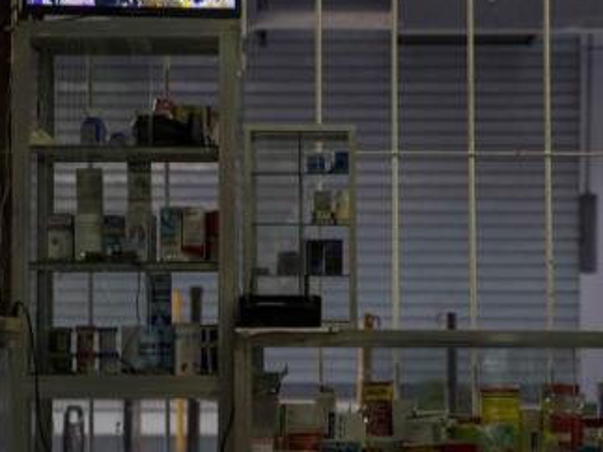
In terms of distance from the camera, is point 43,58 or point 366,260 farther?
point 366,260

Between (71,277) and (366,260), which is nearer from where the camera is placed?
(71,277)

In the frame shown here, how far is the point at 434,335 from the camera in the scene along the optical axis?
5.63 m

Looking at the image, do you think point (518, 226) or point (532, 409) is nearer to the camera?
point (532, 409)

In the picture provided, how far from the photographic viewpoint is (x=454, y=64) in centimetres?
1375

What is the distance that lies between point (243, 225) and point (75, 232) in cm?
54

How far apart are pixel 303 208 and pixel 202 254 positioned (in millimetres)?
351

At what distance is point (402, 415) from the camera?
18.8 ft

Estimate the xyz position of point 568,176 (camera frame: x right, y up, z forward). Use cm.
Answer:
(192, 35, 1361)

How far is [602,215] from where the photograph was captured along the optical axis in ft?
44.0

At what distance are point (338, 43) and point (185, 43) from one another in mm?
7600

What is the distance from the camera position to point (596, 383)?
5.73 m

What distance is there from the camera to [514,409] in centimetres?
569

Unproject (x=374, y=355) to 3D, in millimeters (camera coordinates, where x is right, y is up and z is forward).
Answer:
(223, -397, 5839)

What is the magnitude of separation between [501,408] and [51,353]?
146 cm

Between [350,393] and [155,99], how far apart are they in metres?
4.00

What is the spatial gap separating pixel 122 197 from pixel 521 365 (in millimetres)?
1416

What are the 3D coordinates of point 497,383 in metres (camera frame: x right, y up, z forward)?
(0.59, -0.47, 5.73)

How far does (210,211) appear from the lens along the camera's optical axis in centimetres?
607

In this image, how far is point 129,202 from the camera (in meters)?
6.14

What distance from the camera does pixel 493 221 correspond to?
45.0 ft
